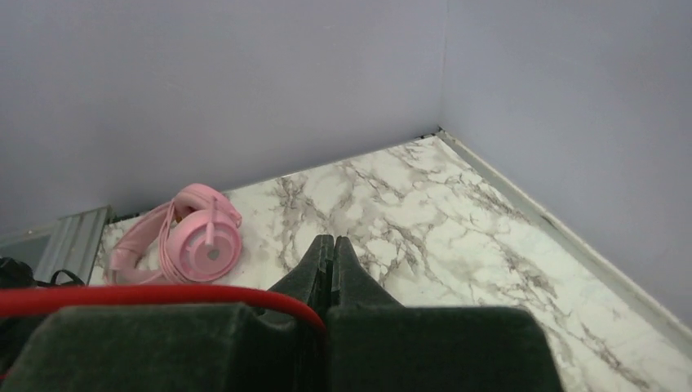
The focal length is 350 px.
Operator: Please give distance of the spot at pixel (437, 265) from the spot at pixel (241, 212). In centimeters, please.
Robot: Roughly 36.4 cm in a straight line.
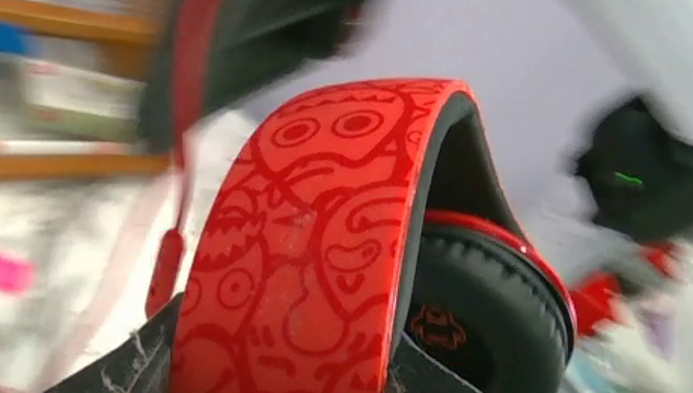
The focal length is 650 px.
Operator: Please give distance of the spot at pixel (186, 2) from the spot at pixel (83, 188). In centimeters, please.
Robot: Roughly 45.4 cm in a straight line.
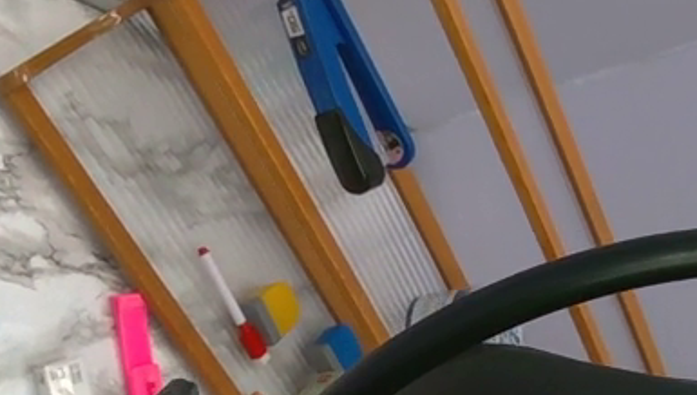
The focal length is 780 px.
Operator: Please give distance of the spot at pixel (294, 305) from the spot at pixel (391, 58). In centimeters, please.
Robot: Roughly 23.8 cm in a straight line.
